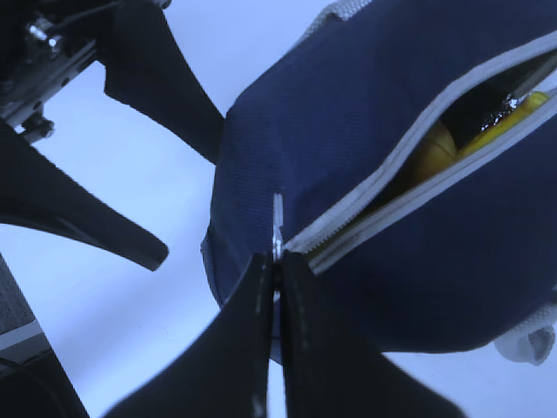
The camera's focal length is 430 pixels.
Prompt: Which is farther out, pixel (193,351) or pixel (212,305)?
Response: pixel (212,305)

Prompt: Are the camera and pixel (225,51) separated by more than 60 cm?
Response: no

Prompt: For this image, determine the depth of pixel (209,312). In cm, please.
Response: approx. 37 cm

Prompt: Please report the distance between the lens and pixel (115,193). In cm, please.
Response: approx. 41 cm

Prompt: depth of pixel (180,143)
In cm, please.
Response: approx. 42 cm

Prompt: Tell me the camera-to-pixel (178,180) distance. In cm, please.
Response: approx. 41 cm

